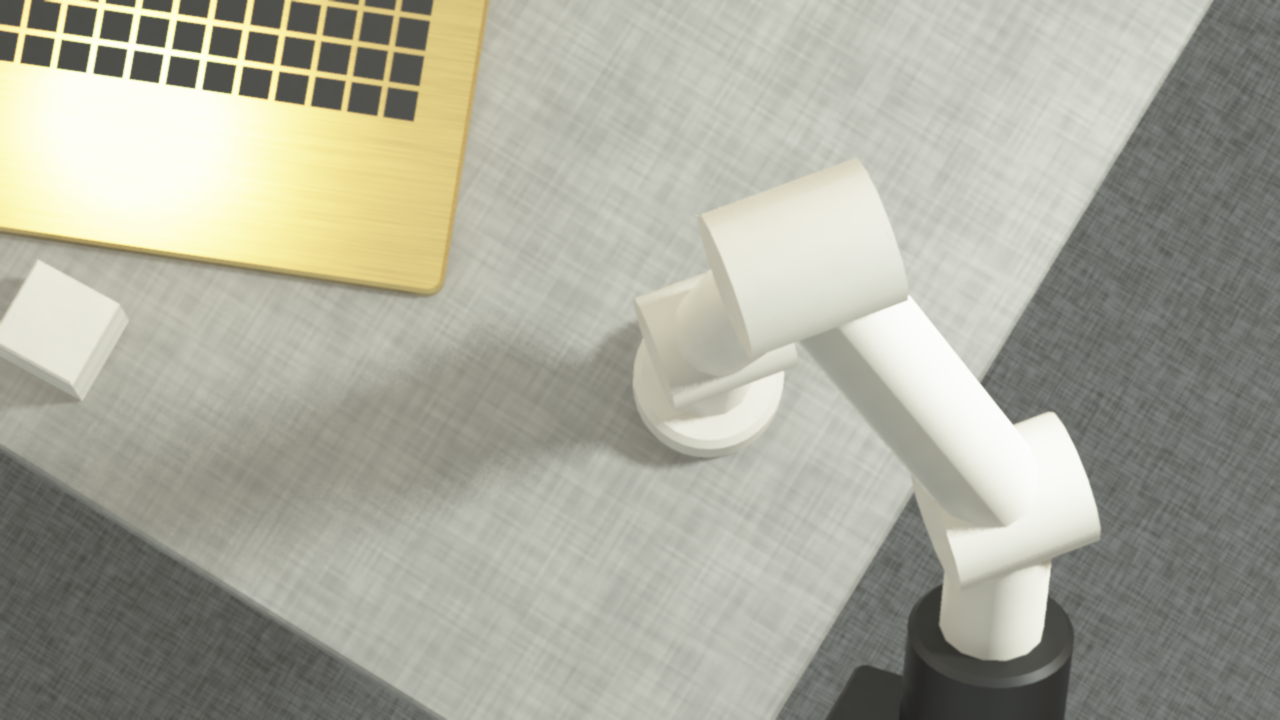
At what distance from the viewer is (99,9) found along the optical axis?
85.83 inches

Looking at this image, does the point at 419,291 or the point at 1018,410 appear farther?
the point at 1018,410

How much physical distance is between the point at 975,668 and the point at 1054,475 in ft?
0.330

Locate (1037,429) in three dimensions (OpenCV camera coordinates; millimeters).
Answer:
(166, 29, 1754)

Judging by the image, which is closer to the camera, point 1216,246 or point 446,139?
point 446,139

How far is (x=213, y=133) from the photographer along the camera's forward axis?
7.116 ft

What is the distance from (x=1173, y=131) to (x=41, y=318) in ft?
3.439

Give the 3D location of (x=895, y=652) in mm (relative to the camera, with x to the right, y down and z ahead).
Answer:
(172, 197, 2841)

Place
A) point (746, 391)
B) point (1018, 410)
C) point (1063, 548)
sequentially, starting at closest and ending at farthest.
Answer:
point (1063, 548) → point (746, 391) → point (1018, 410)

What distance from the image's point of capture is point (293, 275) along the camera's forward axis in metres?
2.162

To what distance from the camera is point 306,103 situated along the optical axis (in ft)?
7.127

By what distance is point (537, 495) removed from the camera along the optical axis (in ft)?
7.050

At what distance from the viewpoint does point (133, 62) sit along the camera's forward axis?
85.60 inches

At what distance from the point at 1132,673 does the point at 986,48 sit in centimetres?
76.2

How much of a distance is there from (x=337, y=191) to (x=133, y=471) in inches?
6.98

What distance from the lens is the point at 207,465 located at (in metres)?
2.150

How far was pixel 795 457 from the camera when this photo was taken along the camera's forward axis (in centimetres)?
215.4

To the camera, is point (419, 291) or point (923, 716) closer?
point (923, 716)

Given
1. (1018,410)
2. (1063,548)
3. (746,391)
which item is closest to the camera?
(1063,548)

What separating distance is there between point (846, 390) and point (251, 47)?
24.93 inches

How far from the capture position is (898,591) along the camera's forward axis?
2849mm

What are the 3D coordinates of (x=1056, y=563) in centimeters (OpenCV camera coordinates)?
(28.2, 13.8, 285.4)

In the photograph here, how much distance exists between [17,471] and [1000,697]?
1216 mm
